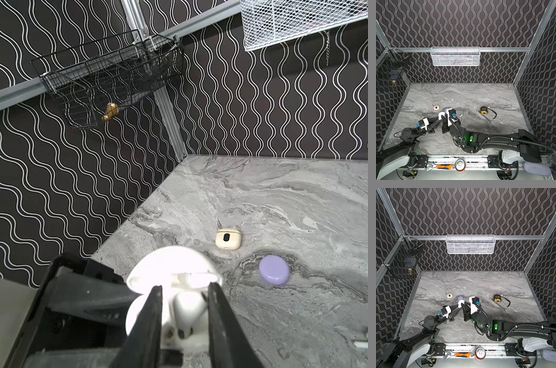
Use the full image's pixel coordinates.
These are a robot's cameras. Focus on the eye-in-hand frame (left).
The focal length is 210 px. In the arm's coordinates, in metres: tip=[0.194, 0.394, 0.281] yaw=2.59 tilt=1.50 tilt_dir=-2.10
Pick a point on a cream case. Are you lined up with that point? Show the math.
Cream case: at (228, 239)
Going straight down, the gripper lands at: (182, 296)
Offset right in the image: about 0.019 m
Offset up in the image: about 0.248 m
Image right, in the arm's axes = (cos(yaw), sin(yaw)) = (cos(2.59), sin(2.59)) = (-0.852, 0.524)
Image up, in the arm's axes = (-sin(yaw), cos(yaw)) = (-0.524, -0.852)
Move = offset right * image right + offset up * image up = 0.019 * (-0.852, 0.524) + 0.248 * (-0.524, -0.852) = (-0.146, -0.201) m
New position = tip + move = (0.194, 0.394) + (-0.146, -0.201) = (0.048, 0.193) m
Distance to move = sqrt((-0.146)^2 + (-0.201)^2) = 0.248 m
Lined up (within 0.02 m)? 0.248 >= 0.02, so no
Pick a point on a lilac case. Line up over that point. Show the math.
Lilac case: at (274, 270)
Going straight down, the gripper lands at: (182, 296)
Offset right in the image: about 0.083 m
Offset up in the image: about 0.167 m
Image right, in the arm's axes = (cos(yaw), sin(yaw)) = (cos(2.59), sin(2.59)) = (-0.852, 0.524)
Image up, in the arm's axes = (-sin(yaw), cos(yaw)) = (-0.524, -0.852)
Move = offset right * image right + offset up * image up = 0.083 * (-0.852, 0.524) + 0.167 * (-0.524, -0.852) = (-0.158, -0.099) m
New position = tip + move = (0.194, 0.394) + (-0.158, -0.099) = (0.036, 0.295) m
Distance to move = sqrt((-0.158)^2 + (-0.099)^2) = 0.186 m
Lined up to begin with (within 0.02 m)? 0.186 >= 0.02, so no
